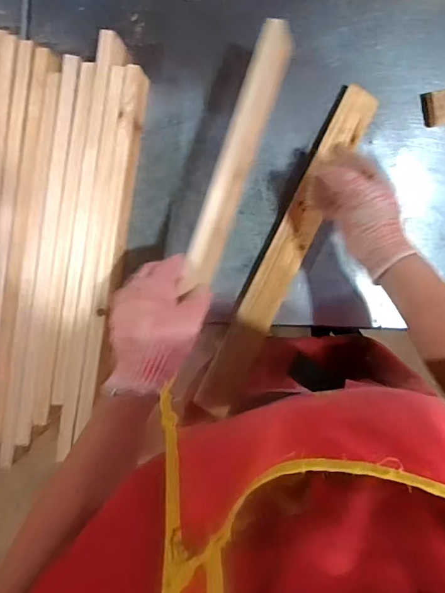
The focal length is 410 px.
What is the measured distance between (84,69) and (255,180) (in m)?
0.262

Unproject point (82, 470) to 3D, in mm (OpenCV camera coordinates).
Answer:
(-122, 150, 422)

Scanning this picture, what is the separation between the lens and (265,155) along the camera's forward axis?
57.0 centimetres

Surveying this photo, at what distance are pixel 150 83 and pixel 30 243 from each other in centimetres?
26.7

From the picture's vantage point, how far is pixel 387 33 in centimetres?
54.6

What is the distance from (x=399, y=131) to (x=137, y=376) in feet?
1.619

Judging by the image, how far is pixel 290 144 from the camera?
56.9 cm

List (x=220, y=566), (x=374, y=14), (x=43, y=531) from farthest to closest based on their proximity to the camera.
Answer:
(x=374, y=14) → (x=43, y=531) → (x=220, y=566)

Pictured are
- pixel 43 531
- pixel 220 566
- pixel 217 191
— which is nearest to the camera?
pixel 220 566

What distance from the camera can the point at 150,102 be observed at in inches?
22.38

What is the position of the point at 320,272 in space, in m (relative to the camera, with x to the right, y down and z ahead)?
(0.145, -0.040, 0.591)

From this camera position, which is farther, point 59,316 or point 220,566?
point 59,316

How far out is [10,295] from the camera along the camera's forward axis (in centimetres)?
56.4

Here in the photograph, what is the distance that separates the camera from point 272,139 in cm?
56.9

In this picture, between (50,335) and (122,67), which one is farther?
(50,335)

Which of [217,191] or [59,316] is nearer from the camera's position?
[217,191]

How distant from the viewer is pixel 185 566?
227 mm

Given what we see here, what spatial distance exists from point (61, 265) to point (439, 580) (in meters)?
0.500

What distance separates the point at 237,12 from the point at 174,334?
45.7 centimetres

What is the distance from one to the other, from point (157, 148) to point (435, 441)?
0.497 metres

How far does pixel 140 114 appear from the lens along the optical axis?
1.793 ft

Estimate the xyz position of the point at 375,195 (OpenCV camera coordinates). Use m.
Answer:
(0.170, -0.114, 0.428)

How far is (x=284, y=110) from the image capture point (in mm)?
565
